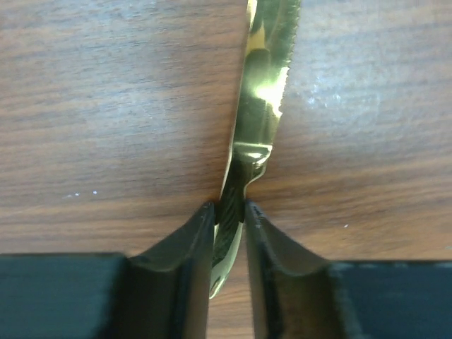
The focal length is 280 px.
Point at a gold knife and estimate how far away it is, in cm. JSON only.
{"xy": [272, 18], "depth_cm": 10.3}
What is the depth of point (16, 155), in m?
0.133
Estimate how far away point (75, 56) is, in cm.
11.0
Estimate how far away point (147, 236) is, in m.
0.162
